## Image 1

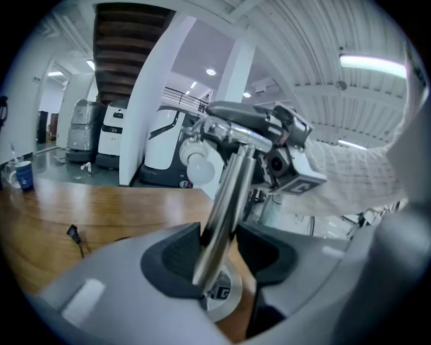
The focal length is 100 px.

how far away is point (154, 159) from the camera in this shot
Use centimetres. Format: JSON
{"value_cm": 105.6}
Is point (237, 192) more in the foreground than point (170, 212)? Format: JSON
{"value": true}
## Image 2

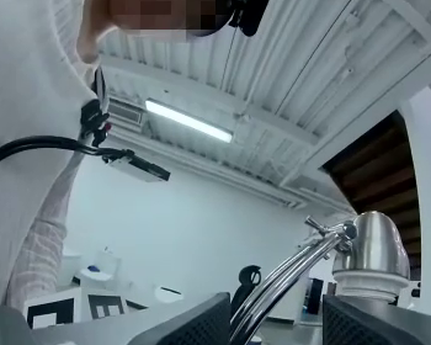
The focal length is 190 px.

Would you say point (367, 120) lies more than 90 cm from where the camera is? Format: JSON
{"value": true}
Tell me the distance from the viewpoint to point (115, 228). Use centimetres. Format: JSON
{"value_cm": 271.3}
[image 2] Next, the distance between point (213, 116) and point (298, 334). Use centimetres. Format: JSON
{"value_cm": 306.0}
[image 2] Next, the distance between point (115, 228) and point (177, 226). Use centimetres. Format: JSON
{"value_cm": 95.0}
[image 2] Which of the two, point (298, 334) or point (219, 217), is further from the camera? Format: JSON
{"value": "point (219, 217)"}
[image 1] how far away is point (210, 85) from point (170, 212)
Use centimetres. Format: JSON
{"value_cm": 601.1}
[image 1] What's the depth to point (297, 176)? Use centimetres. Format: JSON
{"value_cm": 10.3}
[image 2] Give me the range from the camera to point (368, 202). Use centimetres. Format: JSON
{"value_cm": 169.6}
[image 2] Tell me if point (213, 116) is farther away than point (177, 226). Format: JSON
{"value": false}
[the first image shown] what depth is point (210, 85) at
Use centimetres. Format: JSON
{"value_cm": 421.2}
